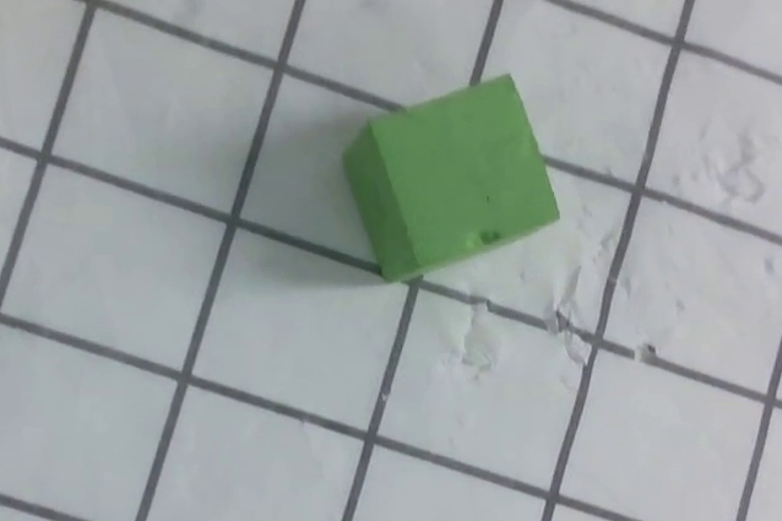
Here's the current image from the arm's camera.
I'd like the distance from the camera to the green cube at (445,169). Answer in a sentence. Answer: It's 248 millimeters away.
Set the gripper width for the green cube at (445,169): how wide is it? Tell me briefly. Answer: Somewhere near 44 millimeters.
